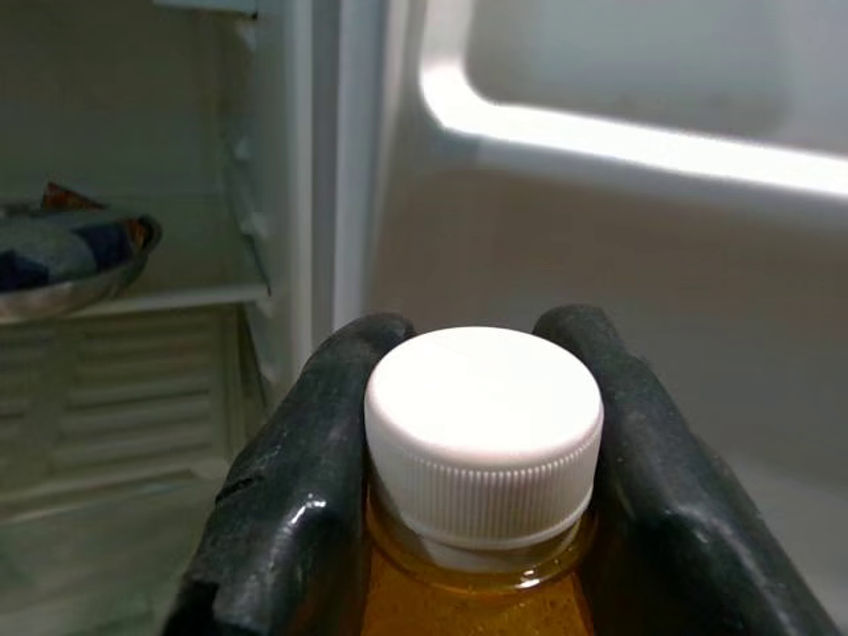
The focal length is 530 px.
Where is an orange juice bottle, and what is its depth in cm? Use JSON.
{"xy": [484, 416], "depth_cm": 6.1}
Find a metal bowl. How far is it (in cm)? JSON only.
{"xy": [48, 301], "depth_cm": 31.1}
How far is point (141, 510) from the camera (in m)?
0.448
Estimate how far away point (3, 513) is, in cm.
40.1
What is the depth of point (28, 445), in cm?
44.3
